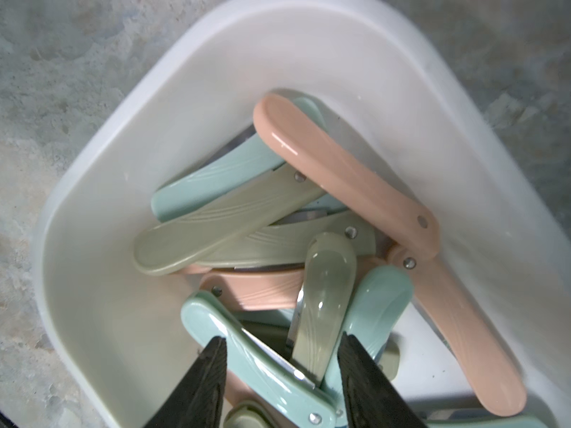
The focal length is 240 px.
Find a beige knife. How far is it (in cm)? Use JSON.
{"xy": [322, 296], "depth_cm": 11.0}
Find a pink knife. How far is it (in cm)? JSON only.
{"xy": [337, 178], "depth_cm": 10.5}
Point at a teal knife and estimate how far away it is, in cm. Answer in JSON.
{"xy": [252, 366], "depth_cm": 12.0}
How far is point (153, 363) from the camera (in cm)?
12.6
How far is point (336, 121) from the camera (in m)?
0.122
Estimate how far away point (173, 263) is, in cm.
12.4
